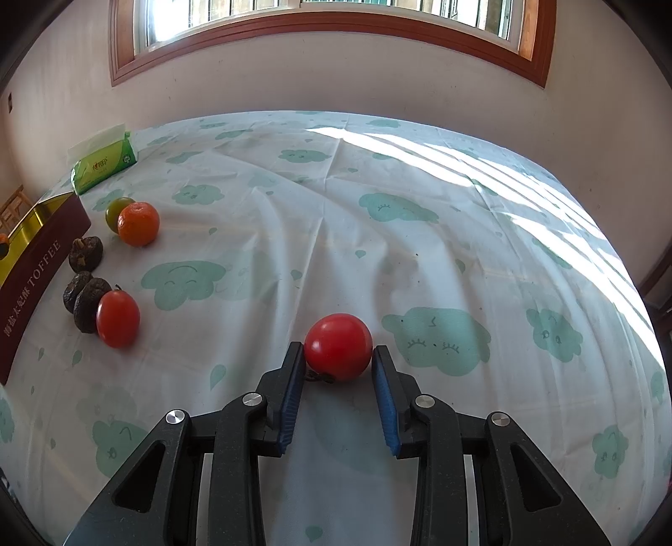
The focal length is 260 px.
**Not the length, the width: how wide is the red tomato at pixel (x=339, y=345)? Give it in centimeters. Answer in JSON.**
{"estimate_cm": 2.9}

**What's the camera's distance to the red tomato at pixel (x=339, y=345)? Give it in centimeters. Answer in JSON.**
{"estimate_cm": 10.5}

